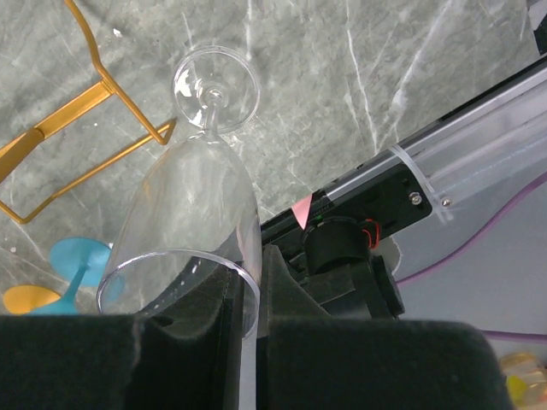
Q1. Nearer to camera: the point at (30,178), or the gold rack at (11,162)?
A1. The gold rack at (11,162)

